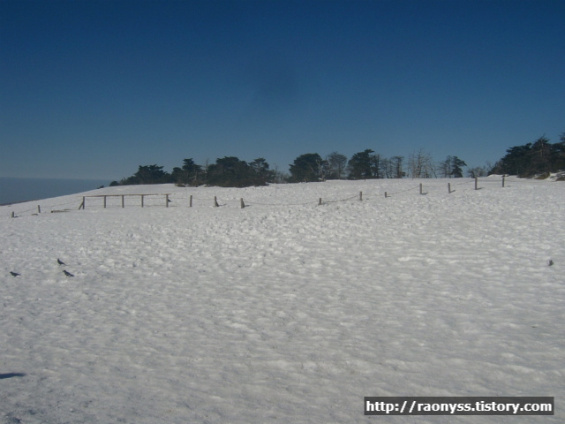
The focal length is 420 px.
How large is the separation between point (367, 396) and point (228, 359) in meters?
2.51

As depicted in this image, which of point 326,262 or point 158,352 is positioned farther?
point 326,262

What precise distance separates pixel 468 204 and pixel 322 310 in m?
16.9

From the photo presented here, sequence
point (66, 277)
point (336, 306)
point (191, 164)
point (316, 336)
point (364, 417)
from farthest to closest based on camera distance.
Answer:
point (191, 164) > point (66, 277) > point (336, 306) > point (316, 336) > point (364, 417)

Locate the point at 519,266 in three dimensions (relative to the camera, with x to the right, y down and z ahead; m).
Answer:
(6.80, 1.56, 11.93)

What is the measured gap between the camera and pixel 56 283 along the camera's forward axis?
12664 mm

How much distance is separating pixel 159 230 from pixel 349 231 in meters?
9.04

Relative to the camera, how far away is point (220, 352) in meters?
7.36

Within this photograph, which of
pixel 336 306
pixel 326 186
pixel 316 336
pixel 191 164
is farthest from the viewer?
pixel 191 164

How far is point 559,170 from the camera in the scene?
139 feet

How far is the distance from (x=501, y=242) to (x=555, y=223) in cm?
371

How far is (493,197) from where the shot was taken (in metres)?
26.0

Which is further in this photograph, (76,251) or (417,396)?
(76,251)

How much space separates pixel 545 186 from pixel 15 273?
33885 mm

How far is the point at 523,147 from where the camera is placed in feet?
192

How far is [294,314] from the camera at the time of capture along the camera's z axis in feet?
30.9

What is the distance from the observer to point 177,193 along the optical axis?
4409 cm

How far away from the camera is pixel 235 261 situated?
14.9 meters

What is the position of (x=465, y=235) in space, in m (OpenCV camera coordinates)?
(7.08, 0.90, 16.08)

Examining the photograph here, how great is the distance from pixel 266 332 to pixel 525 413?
465cm

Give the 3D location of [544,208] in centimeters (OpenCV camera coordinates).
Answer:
(1230, -15, 1955)

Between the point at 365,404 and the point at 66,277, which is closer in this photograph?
the point at 365,404

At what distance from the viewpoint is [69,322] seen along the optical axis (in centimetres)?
930
